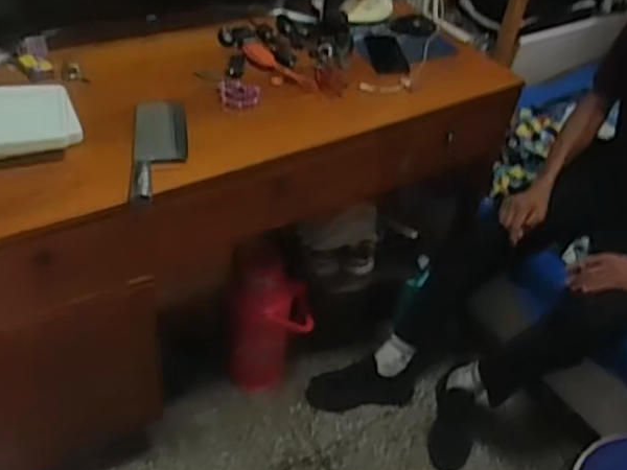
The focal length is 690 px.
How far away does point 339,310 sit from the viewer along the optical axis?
1.672 metres

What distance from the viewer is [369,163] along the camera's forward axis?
1.502 metres

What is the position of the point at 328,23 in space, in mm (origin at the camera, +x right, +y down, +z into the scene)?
(33, -463, 1506)

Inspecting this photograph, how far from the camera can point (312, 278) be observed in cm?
166.7

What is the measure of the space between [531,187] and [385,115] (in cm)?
48.8

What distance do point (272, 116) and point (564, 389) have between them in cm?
92.9

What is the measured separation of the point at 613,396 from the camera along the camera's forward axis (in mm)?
1501

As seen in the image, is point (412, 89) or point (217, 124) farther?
point (412, 89)

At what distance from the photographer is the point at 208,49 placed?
55.96 inches

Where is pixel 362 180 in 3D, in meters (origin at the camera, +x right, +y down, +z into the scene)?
(0.109, -0.123, 1.548)

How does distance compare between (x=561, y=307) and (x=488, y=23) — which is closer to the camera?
(x=561, y=307)

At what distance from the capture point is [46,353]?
5.044ft

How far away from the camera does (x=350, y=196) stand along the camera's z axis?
159.3cm

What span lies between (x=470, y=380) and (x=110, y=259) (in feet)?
2.965

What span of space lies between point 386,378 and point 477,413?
233 mm

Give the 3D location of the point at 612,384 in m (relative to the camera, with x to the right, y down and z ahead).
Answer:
(0.645, 0.323, 1.500)

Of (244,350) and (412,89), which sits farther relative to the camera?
(244,350)

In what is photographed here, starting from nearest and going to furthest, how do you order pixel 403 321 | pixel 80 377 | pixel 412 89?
pixel 412 89, pixel 80 377, pixel 403 321

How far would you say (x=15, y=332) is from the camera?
1.516 metres

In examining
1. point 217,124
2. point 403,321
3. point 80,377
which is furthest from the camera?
point 403,321

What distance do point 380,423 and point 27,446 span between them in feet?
2.631

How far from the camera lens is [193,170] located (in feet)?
3.889

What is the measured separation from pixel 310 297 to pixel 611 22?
105.9 cm
